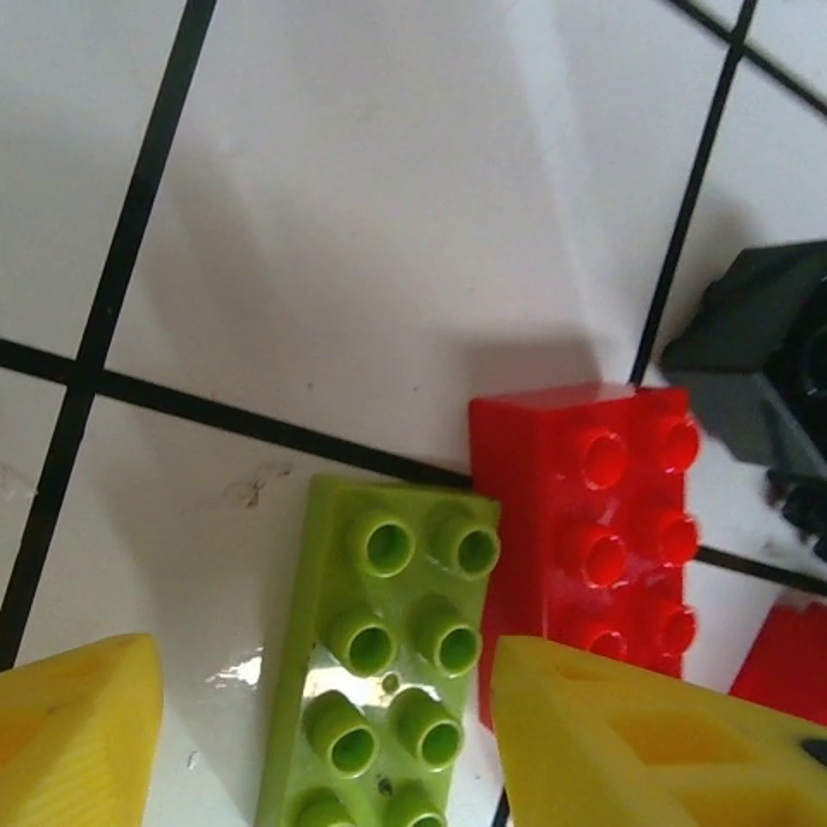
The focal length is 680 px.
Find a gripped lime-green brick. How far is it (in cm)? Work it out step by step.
Location: (398, 559)
Endpoints: (285, 647), (468, 677)
Span in pixels = sqrt((468 - 285)^2 + (677 - 647)^2) = 185 px
Real span: about 3.0 cm
Depth = focal length * real span / span in pixels = 680 * 3.0 / 185 = 11.0 cm
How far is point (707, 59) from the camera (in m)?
0.13
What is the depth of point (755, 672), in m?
0.15
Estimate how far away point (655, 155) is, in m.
0.13
